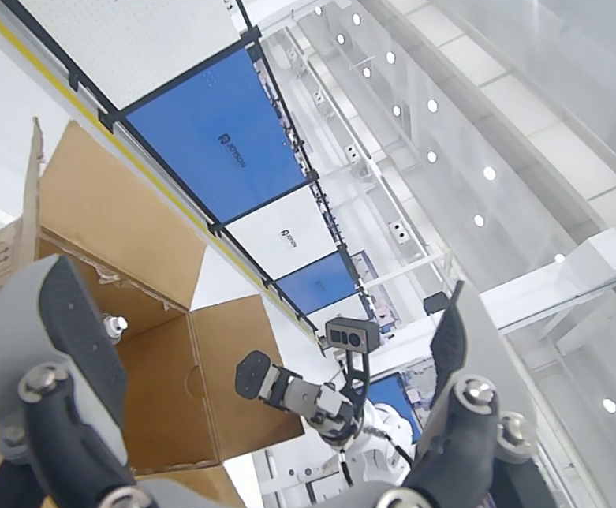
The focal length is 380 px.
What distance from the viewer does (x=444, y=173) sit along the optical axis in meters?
6.892

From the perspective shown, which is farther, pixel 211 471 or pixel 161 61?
pixel 161 61

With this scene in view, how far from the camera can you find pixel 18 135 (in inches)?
58.37

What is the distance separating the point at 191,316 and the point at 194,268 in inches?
3.17

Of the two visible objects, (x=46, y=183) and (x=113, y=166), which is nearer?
(x=46, y=183)

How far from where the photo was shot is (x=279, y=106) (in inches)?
110.13

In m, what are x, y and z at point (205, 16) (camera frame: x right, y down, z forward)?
(-0.591, -1.376, 2.139)

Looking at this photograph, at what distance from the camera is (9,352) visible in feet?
0.246

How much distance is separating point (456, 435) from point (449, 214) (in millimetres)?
7215

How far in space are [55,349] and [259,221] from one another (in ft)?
11.891

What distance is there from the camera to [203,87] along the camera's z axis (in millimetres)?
2470

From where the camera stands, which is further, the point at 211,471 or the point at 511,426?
the point at 211,471

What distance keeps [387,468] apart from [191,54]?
2474 millimetres

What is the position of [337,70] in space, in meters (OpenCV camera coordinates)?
(0.557, -3.458, 7.271)

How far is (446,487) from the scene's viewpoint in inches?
2.68

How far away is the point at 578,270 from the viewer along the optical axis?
4800 millimetres

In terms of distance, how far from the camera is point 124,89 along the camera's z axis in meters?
2.283

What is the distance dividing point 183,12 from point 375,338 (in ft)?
7.594

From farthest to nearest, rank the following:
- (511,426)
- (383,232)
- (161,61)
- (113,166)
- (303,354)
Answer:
(383,232) > (303,354) > (161,61) > (113,166) > (511,426)

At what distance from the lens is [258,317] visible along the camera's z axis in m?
0.547

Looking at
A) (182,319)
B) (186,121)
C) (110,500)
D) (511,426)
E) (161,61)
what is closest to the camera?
(110,500)

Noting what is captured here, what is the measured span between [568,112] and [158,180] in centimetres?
495.6

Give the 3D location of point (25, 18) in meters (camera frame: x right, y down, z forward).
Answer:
(-1.473, -1.242, 1.790)
